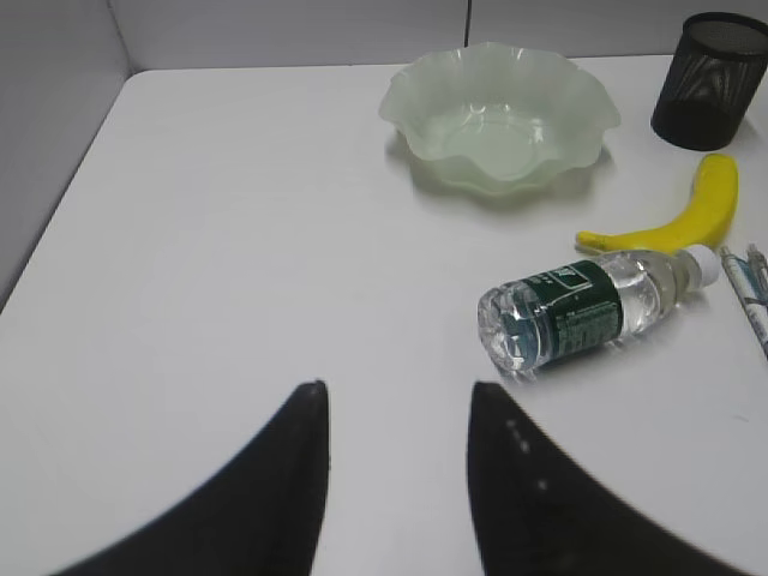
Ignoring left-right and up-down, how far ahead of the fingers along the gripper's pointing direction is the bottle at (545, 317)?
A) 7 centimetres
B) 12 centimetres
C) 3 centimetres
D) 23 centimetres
D
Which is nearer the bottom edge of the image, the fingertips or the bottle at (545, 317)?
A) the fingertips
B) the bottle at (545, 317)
A
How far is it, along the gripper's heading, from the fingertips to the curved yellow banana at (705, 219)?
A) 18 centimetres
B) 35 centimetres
B
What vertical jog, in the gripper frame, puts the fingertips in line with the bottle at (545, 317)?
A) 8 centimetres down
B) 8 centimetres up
A
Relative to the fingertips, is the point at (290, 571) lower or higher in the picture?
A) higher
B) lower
B
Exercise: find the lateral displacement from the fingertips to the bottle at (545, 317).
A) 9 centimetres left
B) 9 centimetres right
B
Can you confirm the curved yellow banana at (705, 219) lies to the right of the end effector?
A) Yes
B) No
A
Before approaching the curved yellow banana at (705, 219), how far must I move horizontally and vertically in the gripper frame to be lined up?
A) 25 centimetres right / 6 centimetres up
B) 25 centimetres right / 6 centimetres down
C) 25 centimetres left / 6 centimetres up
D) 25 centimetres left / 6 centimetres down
B
